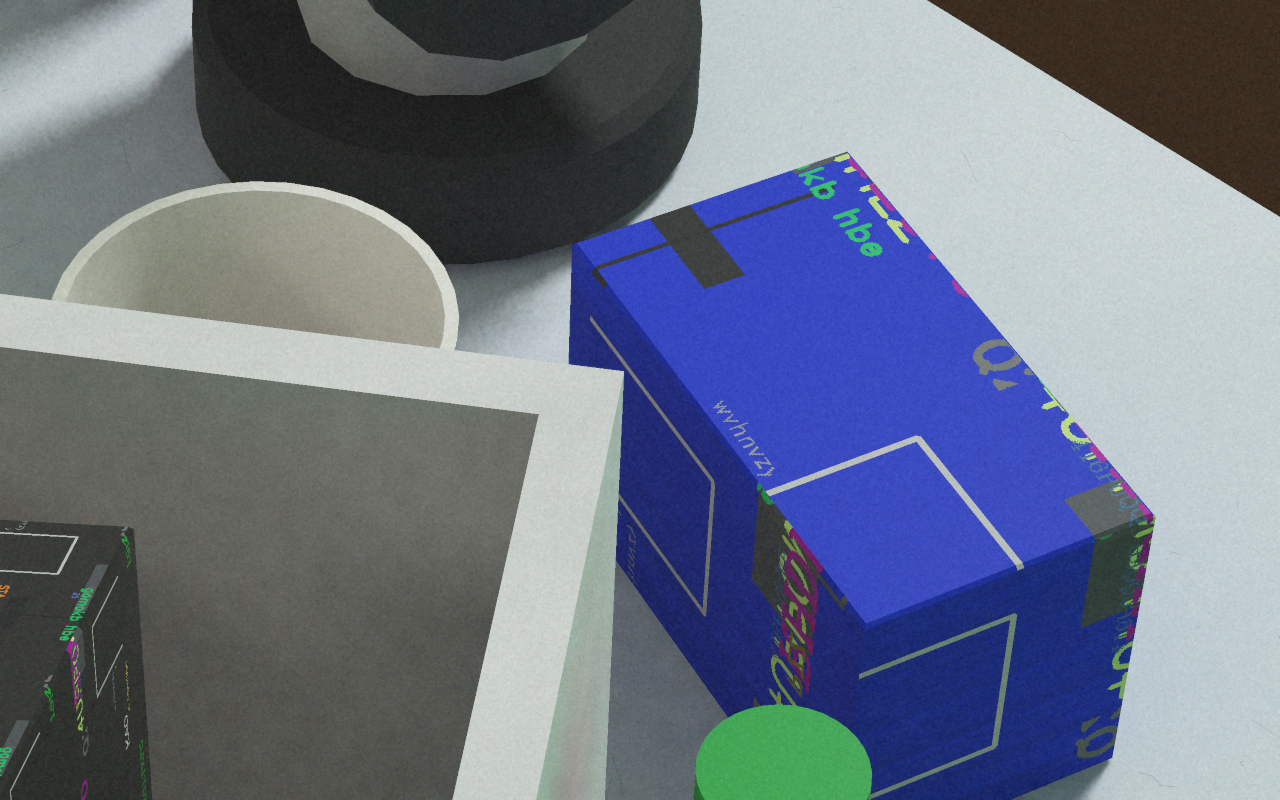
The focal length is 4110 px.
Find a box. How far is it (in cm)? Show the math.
Location: (860, 488)
Edge pixels: (615, 230), (1073, 773)
Span in the image = sqrt((1073 - 615)^2 + (773 - 230)^2) = 710 px
Actual span: about 15.6 cm
Distance from the camera = focal length * actual span / span in the image = 4110 * 15.6 / 710 = 90.3 cm
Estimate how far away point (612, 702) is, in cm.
91.5
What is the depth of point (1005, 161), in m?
1.048
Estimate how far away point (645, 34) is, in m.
1.024
